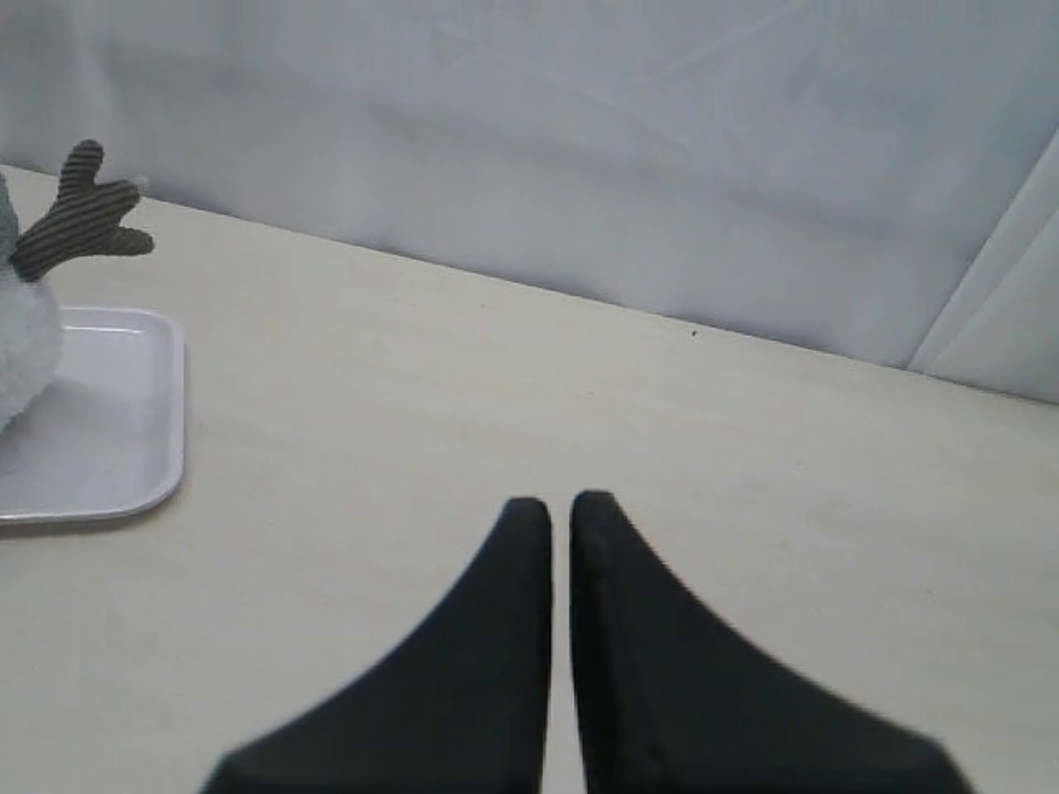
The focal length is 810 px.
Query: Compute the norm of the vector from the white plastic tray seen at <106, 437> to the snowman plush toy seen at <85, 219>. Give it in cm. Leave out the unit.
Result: 11.3
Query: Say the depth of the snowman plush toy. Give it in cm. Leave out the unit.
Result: 37.8
